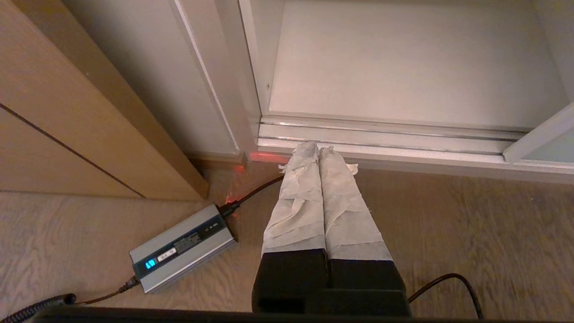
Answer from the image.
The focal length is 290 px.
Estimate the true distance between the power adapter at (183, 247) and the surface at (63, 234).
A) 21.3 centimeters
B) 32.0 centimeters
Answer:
B) 32.0 centimeters
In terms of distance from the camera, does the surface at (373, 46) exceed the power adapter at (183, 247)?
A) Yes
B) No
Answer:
A) Yes
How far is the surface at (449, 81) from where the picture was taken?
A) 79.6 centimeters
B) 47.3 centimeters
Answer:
A) 79.6 centimeters
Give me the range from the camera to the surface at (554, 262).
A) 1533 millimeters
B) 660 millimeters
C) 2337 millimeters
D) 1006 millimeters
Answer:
B) 660 millimeters
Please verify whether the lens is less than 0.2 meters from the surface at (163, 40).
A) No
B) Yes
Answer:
A) No
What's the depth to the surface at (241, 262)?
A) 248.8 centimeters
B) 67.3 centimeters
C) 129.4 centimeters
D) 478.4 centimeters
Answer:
B) 67.3 centimeters
